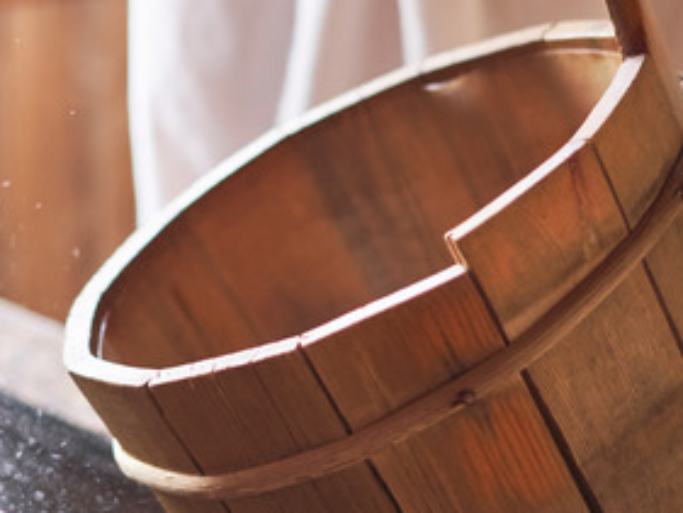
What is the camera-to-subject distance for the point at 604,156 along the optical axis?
73cm

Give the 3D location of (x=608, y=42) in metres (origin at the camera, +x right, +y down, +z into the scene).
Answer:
(0.12, -0.10, 0.85)

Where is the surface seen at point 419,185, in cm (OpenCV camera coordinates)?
(4, -4, 96)

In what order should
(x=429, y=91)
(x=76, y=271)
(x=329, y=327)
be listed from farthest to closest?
(x=76, y=271) → (x=429, y=91) → (x=329, y=327)

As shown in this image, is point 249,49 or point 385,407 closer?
point 385,407

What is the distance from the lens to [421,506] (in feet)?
2.38

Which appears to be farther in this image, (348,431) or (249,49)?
(249,49)

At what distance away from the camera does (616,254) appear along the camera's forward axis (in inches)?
29.0

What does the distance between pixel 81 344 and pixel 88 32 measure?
1.58m

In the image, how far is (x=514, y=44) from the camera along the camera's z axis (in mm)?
903

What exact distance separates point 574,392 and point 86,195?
1601 millimetres

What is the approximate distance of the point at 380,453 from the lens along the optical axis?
70 cm

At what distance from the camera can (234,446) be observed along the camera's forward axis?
0.73 meters

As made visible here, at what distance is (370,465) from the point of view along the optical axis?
71 centimetres

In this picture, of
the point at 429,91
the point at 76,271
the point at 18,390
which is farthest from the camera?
the point at 76,271

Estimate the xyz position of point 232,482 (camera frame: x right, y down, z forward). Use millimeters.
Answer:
(-44, 91, 732)

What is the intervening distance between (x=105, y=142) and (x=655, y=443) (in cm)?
165

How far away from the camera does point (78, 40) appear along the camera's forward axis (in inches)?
90.7

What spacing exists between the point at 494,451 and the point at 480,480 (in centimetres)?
1

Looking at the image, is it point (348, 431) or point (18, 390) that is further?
point (18, 390)

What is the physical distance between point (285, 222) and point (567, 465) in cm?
25

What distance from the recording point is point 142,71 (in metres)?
1.56

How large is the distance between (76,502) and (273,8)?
2.08 ft
